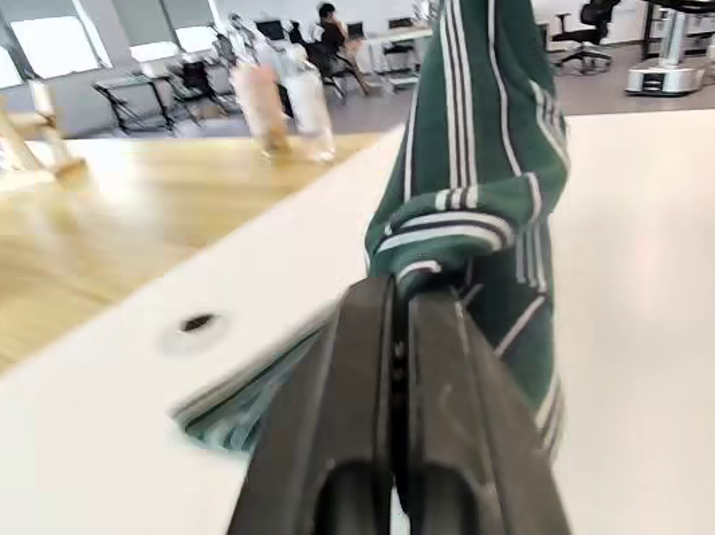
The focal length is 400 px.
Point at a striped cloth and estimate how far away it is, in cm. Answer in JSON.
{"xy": [480, 172], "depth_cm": 11.7}
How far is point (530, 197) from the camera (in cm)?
11.3
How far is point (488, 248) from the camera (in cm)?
10.3
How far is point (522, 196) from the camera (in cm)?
11.2
